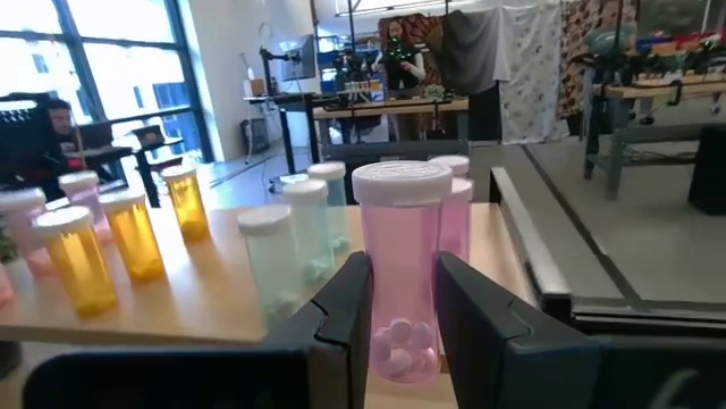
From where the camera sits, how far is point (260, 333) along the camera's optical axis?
0.191 meters

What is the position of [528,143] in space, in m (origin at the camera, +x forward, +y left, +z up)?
(4.811, -2.066, 0.810)

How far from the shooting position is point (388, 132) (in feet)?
11.330

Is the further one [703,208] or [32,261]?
[703,208]

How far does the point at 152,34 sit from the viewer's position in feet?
14.368

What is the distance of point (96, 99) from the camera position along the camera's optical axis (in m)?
3.663

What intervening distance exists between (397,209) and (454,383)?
42 millimetres

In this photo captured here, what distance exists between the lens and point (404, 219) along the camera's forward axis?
0.093 metres

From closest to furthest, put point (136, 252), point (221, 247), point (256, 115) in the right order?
1. point (136, 252)
2. point (221, 247)
3. point (256, 115)

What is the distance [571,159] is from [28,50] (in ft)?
17.413

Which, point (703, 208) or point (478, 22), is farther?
point (478, 22)

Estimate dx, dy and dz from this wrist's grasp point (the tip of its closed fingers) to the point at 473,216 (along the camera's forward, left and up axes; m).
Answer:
(0.201, -0.077, 0.009)

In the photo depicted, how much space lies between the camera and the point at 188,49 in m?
4.818

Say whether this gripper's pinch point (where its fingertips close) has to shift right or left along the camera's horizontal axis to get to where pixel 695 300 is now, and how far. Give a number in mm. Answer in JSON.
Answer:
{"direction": "right", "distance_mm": 1524}

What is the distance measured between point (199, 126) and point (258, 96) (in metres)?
1.922

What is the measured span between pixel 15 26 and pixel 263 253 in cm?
429.0

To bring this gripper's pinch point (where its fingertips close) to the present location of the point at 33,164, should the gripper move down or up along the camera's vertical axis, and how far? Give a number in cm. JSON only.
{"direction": "up", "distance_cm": 24.6}

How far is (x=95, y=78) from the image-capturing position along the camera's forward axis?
373.7 cm

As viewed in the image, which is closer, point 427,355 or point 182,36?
point 427,355

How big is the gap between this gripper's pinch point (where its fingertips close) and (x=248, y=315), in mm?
134

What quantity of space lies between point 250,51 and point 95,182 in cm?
570.2

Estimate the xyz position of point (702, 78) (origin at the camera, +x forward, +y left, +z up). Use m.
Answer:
(2.539, -2.311, 0.880)

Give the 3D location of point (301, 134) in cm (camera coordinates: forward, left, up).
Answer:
(450.4, 84.3, 86.7)

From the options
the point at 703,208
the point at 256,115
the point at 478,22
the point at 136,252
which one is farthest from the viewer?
the point at 256,115

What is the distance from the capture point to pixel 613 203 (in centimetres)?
288.3

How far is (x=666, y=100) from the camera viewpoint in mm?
2553

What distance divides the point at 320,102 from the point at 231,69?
2.562 meters
